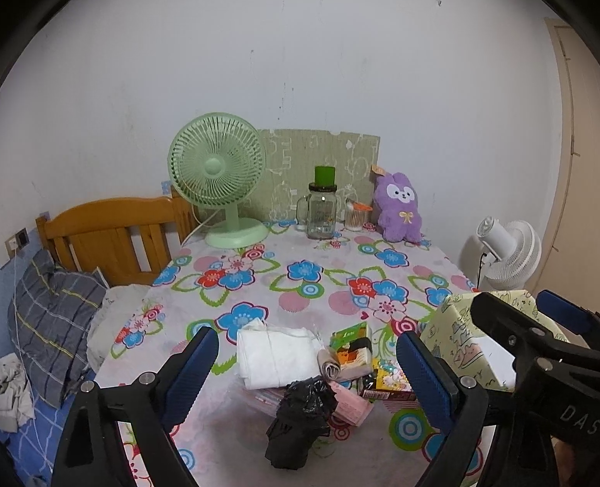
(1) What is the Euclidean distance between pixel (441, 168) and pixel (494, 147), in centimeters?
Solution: About 29.1 cm.
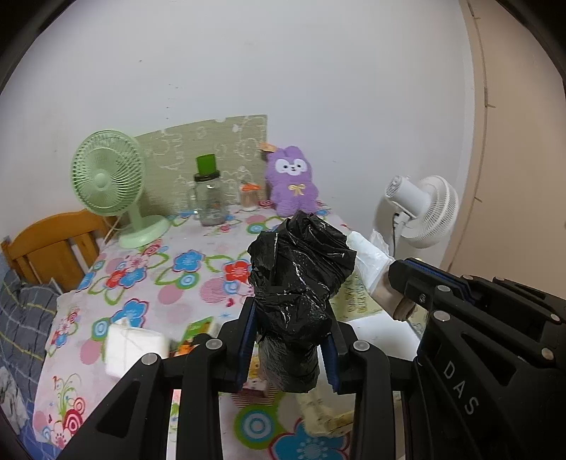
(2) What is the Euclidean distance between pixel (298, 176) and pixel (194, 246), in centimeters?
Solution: About 32.9 cm.
